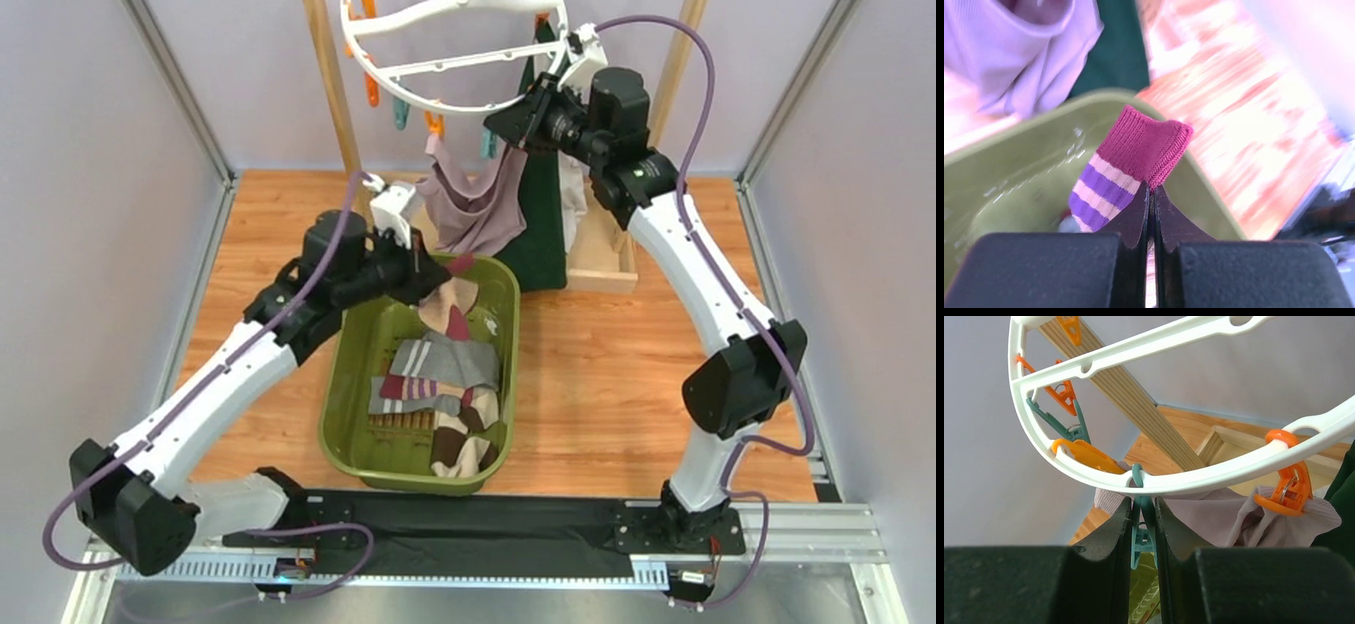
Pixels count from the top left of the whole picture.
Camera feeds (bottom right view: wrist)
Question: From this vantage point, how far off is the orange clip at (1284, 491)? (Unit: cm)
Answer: ~14.8 cm

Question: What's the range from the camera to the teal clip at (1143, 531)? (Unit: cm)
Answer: ~14.2 cm

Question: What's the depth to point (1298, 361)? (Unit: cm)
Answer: ~37.9 cm

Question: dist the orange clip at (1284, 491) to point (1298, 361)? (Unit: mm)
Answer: ~329 mm

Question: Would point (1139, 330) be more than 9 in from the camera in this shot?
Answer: Yes

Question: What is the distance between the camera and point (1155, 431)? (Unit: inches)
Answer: ~17.9 in

